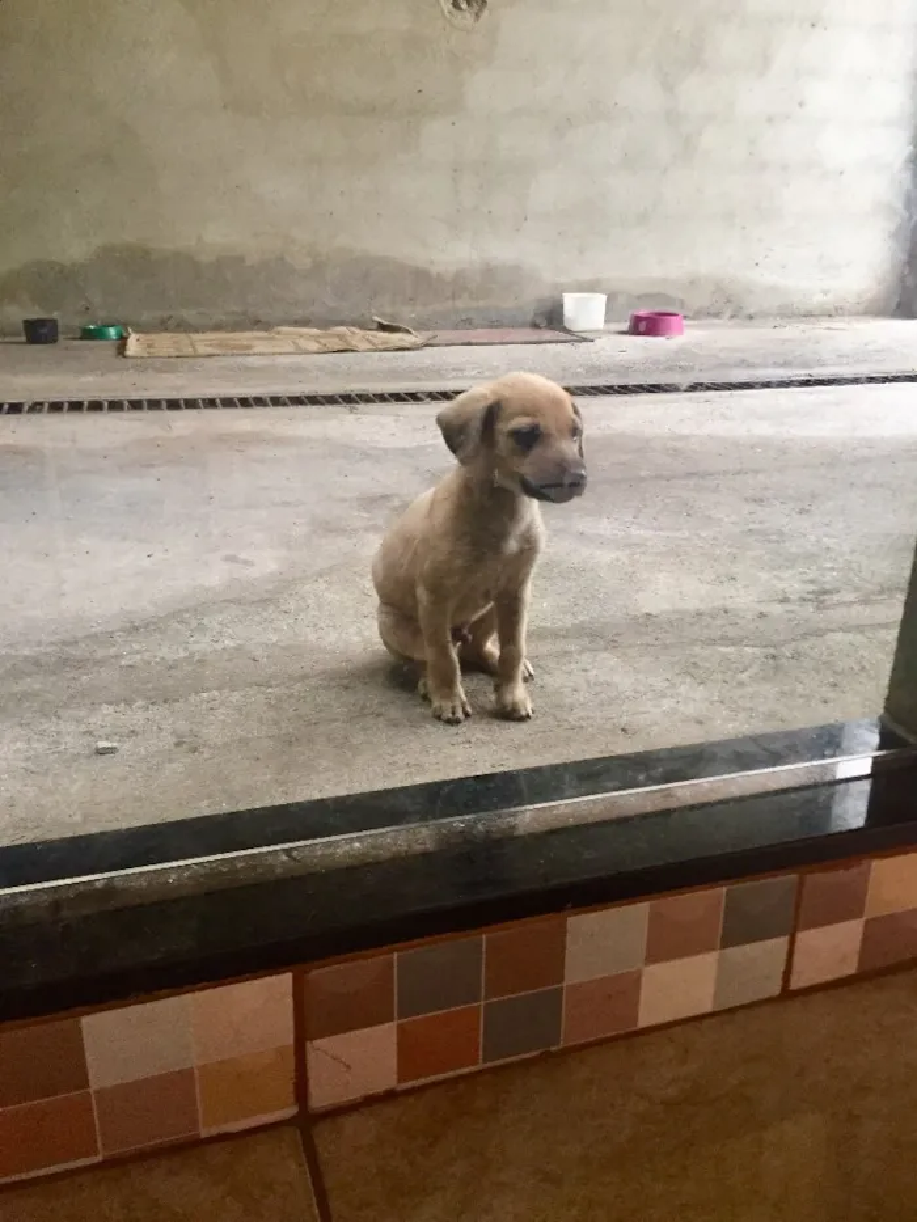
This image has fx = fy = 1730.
**Question:** Can I get the width of the brown puppy at pixel (480, 541)? Use cm. Format: JSON
**Answer:** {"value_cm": 14}

